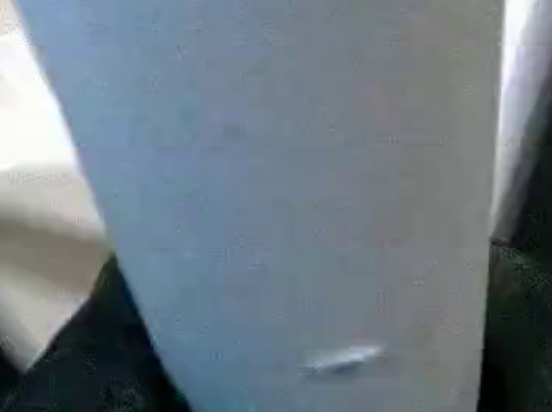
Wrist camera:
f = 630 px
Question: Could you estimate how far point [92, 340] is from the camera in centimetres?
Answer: 6.9

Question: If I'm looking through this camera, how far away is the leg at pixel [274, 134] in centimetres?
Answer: 5.2

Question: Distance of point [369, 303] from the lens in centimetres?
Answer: 6.0

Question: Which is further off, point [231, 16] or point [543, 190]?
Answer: point [543, 190]

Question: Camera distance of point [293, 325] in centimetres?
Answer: 6.1

